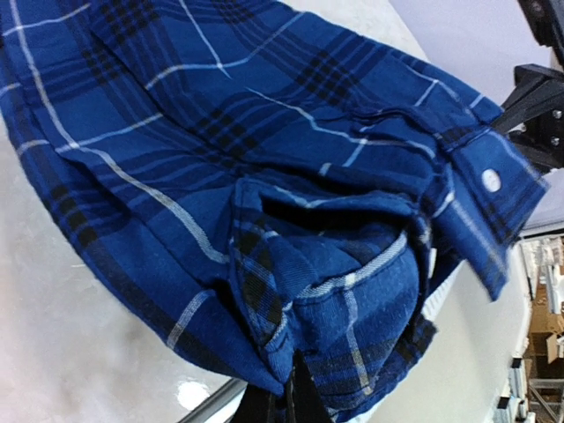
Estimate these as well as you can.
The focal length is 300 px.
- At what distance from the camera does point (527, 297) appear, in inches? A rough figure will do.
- 23in.
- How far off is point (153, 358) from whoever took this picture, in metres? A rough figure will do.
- 0.16m.
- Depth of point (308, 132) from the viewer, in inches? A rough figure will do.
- 7in.
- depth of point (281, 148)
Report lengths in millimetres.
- 168mm.
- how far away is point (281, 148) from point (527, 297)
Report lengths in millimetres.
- 844mm.
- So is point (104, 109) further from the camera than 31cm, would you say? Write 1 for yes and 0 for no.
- 0
